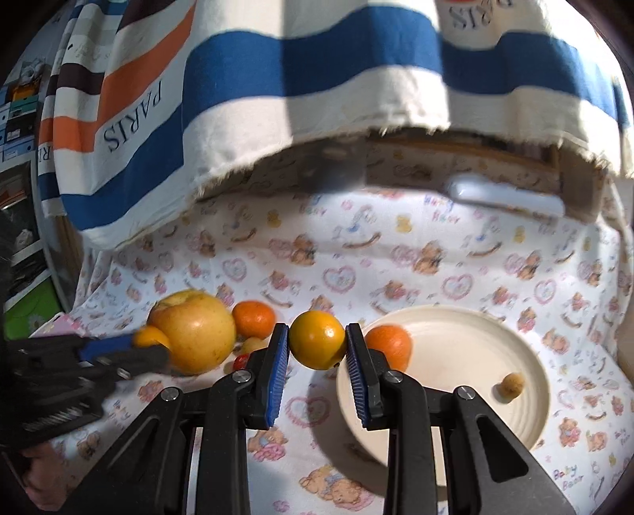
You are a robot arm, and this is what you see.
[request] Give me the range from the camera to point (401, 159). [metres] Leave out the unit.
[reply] 0.299
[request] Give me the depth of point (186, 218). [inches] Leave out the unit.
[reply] 10.9
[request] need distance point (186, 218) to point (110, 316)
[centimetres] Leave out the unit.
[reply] 25.7
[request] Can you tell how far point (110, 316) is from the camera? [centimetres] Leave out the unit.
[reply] 31.4
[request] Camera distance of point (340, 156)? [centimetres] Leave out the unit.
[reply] 22.5
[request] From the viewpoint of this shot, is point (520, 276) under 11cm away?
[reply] no
